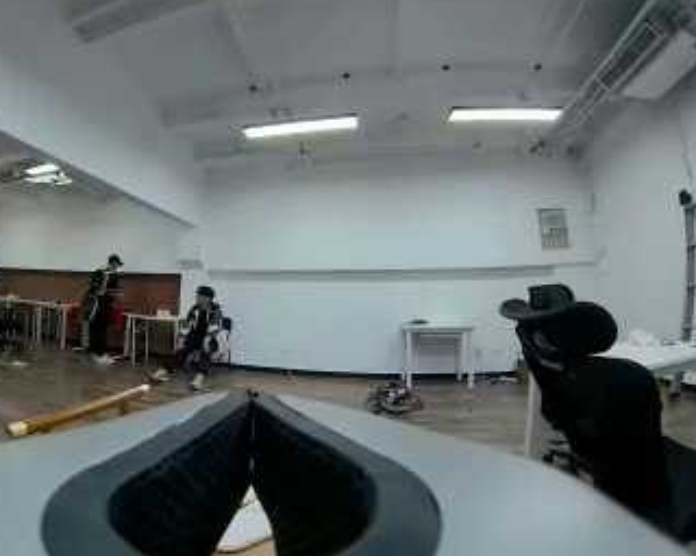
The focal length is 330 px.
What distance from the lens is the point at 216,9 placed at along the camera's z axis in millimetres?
1976

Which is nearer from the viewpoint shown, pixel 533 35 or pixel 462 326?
pixel 533 35

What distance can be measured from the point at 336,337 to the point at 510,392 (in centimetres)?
222.3

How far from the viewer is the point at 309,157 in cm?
411.0

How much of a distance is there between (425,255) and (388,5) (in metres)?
3.000

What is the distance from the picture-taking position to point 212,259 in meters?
4.594

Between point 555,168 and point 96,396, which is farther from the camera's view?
point 555,168

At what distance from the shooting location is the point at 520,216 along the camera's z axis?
14.735 feet

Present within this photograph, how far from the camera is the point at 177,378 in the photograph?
361.2cm

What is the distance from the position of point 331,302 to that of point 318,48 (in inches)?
123.16

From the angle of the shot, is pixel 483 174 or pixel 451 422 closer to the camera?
pixel 451 422

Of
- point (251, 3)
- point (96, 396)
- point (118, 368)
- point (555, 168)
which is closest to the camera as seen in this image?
point (251, 3)

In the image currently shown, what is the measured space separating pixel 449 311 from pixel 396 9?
139.64 inches

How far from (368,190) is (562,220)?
275.9 cm

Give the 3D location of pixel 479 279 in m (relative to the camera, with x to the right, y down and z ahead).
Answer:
(1.768, 0.034, 4.526)

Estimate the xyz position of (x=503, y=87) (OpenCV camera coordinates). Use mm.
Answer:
(1874, -2066, 3417)

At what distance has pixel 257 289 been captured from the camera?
4.612m

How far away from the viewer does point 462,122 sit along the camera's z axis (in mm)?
4059

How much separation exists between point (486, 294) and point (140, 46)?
5.028m

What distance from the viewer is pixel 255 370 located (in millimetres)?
4563

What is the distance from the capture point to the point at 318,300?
457.7 cm

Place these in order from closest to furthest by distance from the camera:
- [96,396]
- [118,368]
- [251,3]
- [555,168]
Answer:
[251,3], [96,396], [118,368], [555,168]

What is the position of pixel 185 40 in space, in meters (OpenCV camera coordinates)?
(-1.413, -2.253, 2.361)
